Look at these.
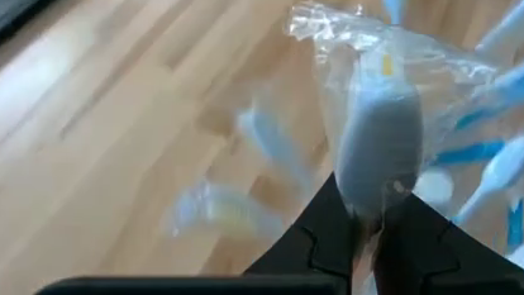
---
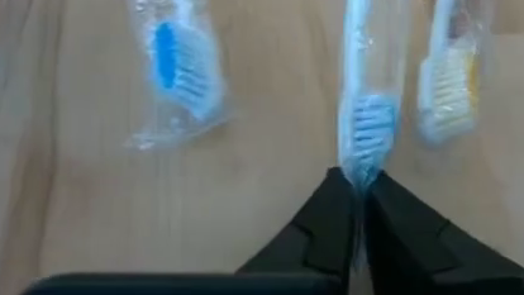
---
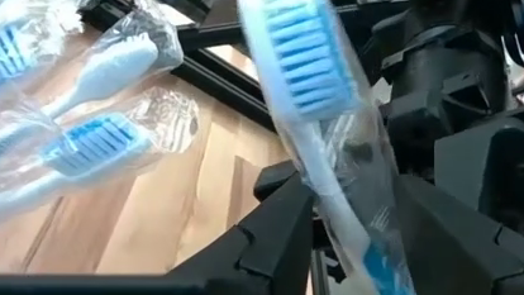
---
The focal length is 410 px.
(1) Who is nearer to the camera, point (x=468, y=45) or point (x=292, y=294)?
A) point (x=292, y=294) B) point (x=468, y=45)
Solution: A
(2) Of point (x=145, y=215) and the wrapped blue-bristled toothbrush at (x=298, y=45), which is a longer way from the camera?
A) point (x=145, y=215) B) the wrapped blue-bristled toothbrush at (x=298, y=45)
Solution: A
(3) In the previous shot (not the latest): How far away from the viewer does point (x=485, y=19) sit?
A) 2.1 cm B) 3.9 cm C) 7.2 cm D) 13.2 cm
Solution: D
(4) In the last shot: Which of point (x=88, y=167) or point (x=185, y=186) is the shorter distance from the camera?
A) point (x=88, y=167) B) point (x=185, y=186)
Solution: A
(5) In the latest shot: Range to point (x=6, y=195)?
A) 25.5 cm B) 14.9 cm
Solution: B
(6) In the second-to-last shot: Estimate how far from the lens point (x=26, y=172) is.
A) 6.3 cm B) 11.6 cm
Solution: B
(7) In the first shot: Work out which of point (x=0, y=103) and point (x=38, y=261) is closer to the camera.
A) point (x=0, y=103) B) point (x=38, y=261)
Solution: B
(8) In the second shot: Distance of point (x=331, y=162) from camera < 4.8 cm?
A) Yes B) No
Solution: B
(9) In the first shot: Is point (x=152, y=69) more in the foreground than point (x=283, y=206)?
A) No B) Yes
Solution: A
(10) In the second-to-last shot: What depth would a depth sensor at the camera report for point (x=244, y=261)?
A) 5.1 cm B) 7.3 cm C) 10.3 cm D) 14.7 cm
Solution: C
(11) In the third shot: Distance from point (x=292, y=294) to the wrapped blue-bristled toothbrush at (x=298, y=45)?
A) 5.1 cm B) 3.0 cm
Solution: A
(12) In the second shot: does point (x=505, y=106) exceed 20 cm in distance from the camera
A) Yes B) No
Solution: B
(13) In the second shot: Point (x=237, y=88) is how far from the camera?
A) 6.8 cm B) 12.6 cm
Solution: B
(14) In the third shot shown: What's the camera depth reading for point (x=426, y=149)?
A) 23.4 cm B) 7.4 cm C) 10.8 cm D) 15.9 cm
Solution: D
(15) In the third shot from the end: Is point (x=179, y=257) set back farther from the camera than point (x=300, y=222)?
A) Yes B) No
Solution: A
